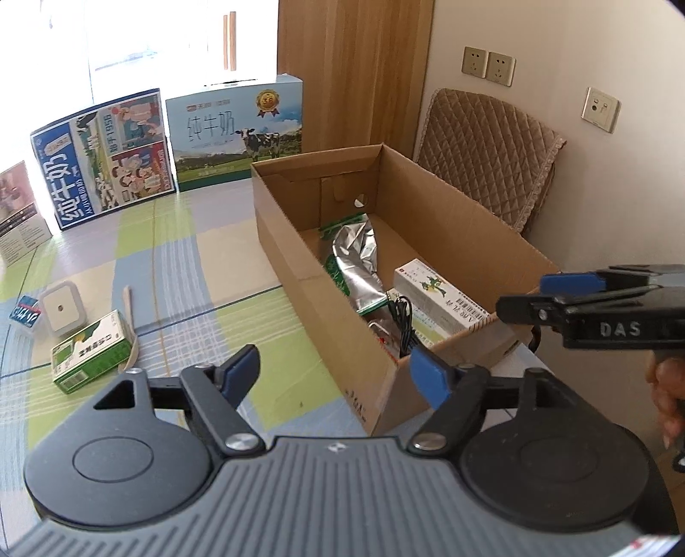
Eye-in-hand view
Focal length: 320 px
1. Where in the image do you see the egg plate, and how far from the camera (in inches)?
Not in frame
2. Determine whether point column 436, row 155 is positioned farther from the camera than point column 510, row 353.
Yes
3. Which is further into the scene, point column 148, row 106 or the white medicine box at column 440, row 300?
point column 148, row 106
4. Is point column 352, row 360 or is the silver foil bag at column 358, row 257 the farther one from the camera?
silver foil bag at column 358, row 257
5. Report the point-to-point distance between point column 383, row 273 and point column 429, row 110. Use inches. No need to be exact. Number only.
26
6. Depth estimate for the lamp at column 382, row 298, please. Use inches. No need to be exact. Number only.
No lamp visible
